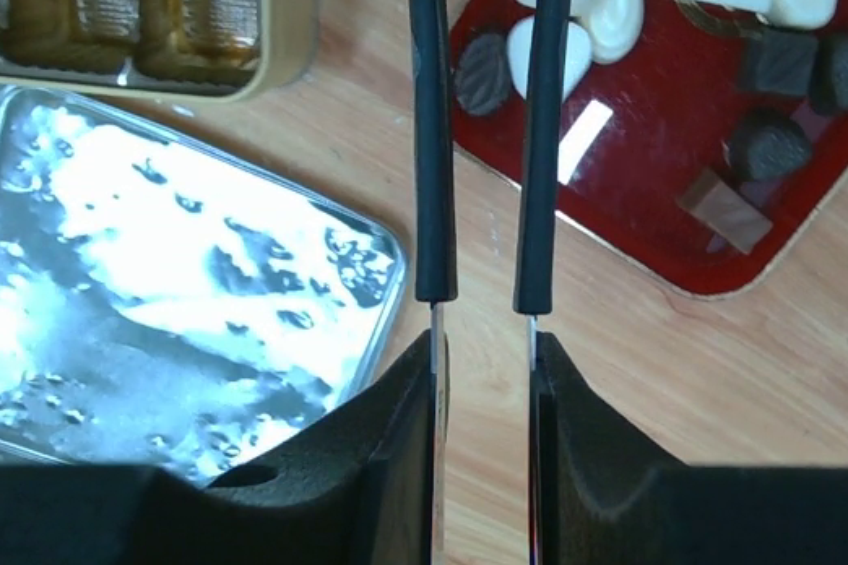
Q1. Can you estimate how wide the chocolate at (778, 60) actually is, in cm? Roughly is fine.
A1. Maybe 3 centimetres.

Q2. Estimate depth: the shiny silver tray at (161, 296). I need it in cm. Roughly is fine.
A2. Depth: 31 centimetres.

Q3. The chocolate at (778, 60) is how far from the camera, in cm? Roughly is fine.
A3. It's about 27 centimetres away.

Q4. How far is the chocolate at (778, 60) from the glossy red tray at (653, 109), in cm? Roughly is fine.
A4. Looks like 5 centimetres.

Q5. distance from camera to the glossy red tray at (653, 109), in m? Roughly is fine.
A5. 0.29 metres, roughly.

